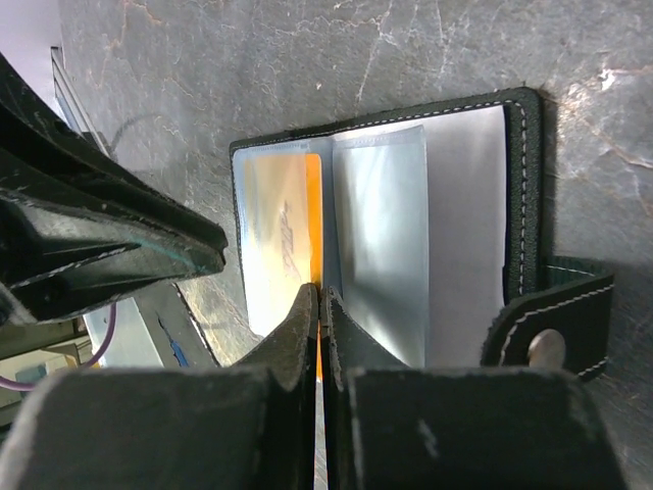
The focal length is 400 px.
### Is the robot hand farther right than the open card holder at column 521, row 184? (yes/no)
no

### Moving the snap strap at column 550, row 312 toward the open card holder at column 521, row 184: up or down, as seen in the picture?
up

### Which side of the gripper jaws is the snap strap at column 550, row 312 on in the image, right or left?
right

